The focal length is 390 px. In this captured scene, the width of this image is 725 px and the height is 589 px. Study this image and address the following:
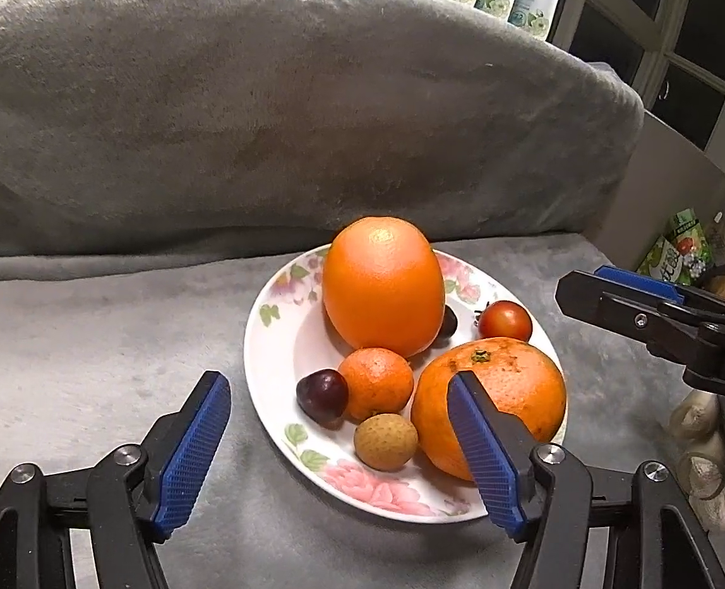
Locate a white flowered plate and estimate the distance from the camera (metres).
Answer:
[277, 355], 0.184 metres

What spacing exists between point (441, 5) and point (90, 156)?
229 millimetres

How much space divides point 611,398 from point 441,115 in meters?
0.238

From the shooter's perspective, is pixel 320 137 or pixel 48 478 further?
pixel 320 137

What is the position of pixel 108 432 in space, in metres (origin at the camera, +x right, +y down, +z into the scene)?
(-0.119, 0.068, 0.148)

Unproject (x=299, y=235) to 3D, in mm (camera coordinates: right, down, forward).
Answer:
(-44, -41, 268)

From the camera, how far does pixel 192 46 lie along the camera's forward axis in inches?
5.78

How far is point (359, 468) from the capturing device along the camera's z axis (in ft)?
0.507

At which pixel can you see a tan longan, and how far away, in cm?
[385, 441], 15.3 cm

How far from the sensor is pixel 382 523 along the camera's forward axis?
155 mm

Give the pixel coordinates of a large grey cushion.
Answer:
(219, 108)

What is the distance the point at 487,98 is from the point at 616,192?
31.0cm

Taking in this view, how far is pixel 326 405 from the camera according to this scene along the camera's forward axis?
0.533 feet

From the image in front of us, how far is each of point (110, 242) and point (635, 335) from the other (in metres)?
0.286

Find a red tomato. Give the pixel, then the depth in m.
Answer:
(504,322), 0.212 m

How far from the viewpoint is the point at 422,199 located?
29.3 centimetres

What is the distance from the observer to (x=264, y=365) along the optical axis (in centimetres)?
17.3

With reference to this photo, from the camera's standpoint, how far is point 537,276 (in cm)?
33.0

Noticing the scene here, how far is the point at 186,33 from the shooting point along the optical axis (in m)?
0.142

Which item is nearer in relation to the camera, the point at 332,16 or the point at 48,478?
the point at 48,478

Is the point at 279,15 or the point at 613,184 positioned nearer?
the point at 279,15

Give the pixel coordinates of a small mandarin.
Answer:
(375, 383)
